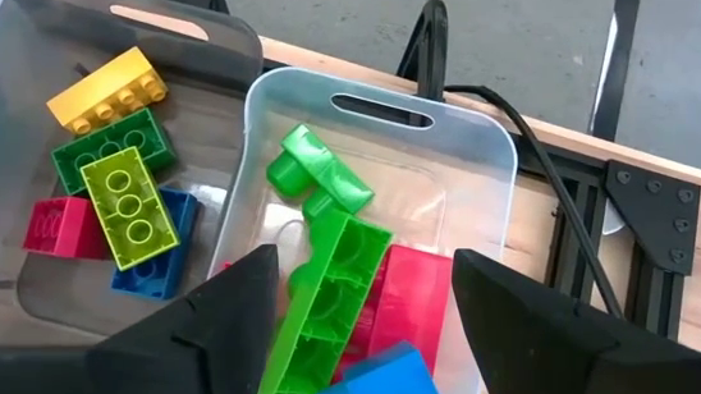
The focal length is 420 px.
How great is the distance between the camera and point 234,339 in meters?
0.071

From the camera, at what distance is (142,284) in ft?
0.771

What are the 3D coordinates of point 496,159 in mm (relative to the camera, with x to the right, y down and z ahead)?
(79, -20, 229)

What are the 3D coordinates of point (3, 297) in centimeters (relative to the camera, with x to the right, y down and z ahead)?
(-21.9, 6.3, 24.9)

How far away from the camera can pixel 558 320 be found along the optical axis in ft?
0.226

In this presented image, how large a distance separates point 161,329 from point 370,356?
18.6 cm

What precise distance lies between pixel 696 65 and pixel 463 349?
157.7 centimetres

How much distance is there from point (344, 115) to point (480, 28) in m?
1.231

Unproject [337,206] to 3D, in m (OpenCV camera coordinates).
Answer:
(-0.008, 0.006, 0.246)

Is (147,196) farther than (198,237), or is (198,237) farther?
(198,237)

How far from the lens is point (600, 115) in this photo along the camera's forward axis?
1282 mm

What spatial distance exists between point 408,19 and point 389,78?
3.679 feet

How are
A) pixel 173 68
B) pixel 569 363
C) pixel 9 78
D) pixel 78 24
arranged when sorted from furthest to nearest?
pixel 173 68 > pixel 78 24 > pixel 9 78 > pixel 569 363

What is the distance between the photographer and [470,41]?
1296mm

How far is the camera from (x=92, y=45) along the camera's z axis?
0.259m

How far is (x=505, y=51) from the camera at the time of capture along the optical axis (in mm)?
1300

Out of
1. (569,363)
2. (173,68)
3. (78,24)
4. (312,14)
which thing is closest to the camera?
(569,363)

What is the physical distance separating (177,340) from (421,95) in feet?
0.746

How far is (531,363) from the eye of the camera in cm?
7.5

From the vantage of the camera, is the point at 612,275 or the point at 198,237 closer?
the point at 198,237

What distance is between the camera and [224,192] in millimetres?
273

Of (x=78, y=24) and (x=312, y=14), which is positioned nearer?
(x=78, y=24)

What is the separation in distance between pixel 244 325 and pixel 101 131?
219 millimetres
